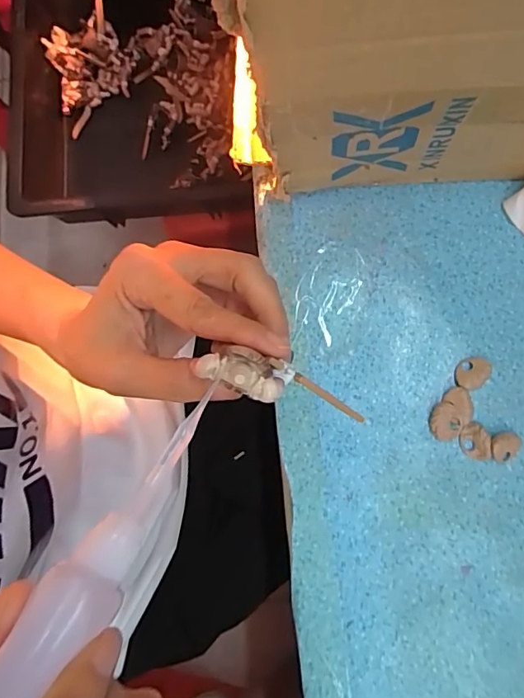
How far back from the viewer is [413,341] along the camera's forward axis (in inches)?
12.23

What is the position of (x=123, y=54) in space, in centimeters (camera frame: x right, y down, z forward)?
(-18.0, -41.6, 67.2)

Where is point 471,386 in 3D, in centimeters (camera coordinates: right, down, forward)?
(14.0, 2.2, 29.5)

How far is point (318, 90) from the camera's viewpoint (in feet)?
0.651

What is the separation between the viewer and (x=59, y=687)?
139 mm

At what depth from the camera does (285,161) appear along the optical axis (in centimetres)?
27.0

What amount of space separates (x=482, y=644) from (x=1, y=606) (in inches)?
10.85

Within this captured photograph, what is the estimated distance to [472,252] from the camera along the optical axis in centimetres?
31.1

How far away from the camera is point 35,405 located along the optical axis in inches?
13.49

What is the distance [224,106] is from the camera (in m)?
0.620

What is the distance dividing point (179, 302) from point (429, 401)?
0.603ft

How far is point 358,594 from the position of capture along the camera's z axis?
1.020 ft

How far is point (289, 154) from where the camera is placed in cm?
26.3

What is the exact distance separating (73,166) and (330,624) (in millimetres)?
671

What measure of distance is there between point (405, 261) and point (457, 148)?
0.267 ft

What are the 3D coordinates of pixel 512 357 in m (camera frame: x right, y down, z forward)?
(0.173, 0.004, 0.302)
